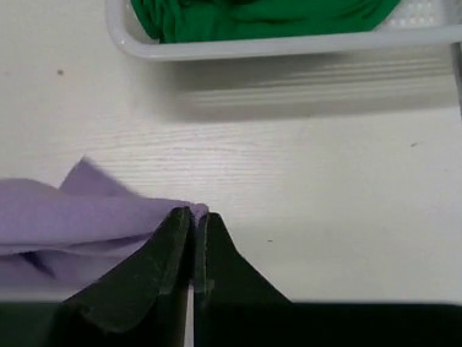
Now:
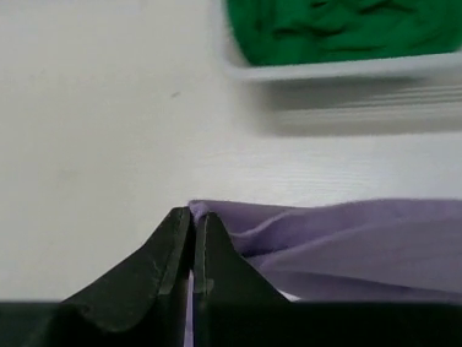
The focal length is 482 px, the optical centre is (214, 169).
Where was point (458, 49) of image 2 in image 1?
[382, 24]
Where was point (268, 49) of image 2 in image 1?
[176, 19]
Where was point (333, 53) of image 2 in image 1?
[249, 24]
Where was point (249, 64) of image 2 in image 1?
[155, 38]
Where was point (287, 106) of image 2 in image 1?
[197, 85]
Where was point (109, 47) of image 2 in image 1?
out of view
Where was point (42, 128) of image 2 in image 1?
out of view
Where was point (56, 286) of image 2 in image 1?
out of view
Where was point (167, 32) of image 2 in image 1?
out of view
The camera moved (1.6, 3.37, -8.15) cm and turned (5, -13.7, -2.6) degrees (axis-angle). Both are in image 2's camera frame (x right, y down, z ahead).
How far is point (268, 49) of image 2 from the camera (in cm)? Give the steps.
Same point in image 1: (176, 19)
Lens distortion: small
With the camera's turn undone = (176, 19) rotated by (-5, 13.7, 2.6) degrees = (297, 64)
Parallax in x = 297 − 268 = 29 px
Pixels from centre = 297 − 214 = 83 px
Depth = (focal length × move right − pixels from centre × move ahead) ÷ parallax = (482 × 1.6 − 83 × (-8.15)) ÷ 29 = (771.2 − (-676.45)) ÷ 29 = 1447.65 ÷ 29 = 49.9 cm
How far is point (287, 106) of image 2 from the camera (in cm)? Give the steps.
Same point in image 1: (197, 85)
Lens distortion: small
With the camera's turn undone = (197, 85) rotated by (-5, 13.7, 2.6) degrees = (316, 129)
Parallax in x = 316 − 287 = 29 px
Pixels from centre = 316 − 214 = 102 px
Depth = (focal length × move right − pixels from centre × move ahead) ÷ parallax = (482 × 1.6 − 102 × (-8.15)) ÷ 29 = (771.2 − (-831.3)) ÷ 29 = 1602.5 ÷ 29 = 55.3 cm
